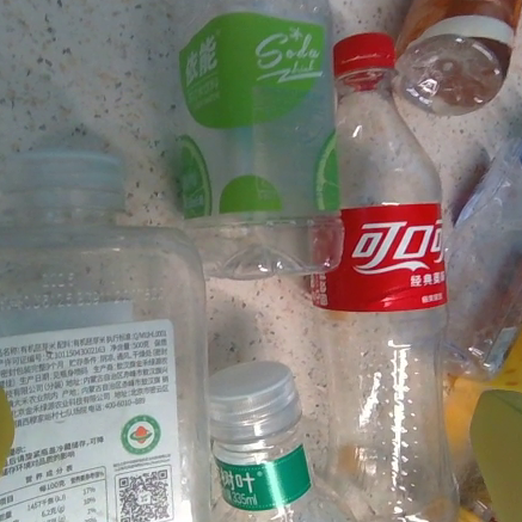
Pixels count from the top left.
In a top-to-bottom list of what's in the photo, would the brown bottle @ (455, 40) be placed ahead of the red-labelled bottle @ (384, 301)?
yes
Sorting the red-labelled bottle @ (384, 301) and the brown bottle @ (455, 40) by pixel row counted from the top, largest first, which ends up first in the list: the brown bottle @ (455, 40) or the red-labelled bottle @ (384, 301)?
the red-labelled bottle
